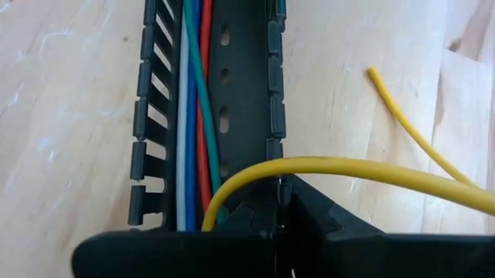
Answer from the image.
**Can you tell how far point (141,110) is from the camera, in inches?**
Somewhere near 4.1 in.

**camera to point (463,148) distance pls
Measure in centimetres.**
The depth is 16.8 cm.

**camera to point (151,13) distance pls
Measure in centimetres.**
Point (151,13) sits about 11.5 cm away.

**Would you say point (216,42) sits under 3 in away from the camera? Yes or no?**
no

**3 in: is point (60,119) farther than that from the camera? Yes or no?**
yes

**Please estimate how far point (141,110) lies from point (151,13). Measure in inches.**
They're about 1.9 in apart.

